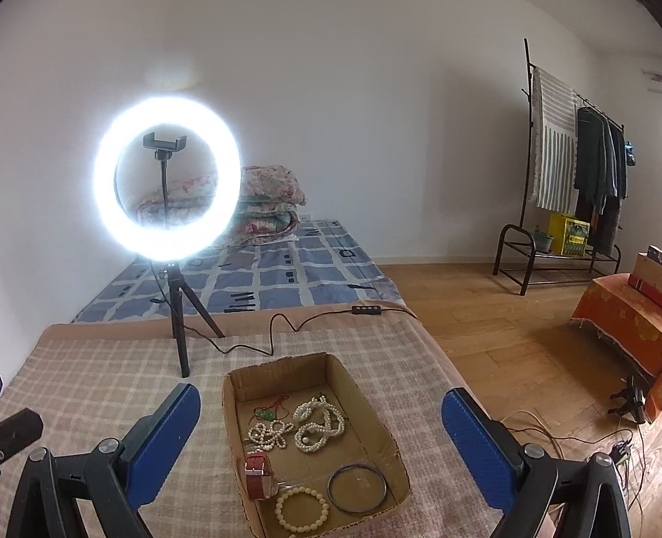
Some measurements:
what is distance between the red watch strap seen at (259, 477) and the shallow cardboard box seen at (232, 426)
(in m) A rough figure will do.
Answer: Close to 0.09 m.
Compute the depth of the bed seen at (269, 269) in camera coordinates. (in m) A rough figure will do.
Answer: Somewhere near 0.97 m.
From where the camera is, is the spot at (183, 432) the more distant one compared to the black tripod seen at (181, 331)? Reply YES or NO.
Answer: NO
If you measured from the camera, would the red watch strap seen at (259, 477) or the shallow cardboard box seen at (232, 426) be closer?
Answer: The nearer one is the red watch strap.
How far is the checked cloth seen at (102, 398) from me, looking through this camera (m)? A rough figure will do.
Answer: 0.36 m or so.
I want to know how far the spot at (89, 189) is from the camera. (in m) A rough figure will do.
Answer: Somewhere near 0.74 m.
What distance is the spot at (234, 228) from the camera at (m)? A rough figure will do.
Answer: Its depth is about 1.19 m.
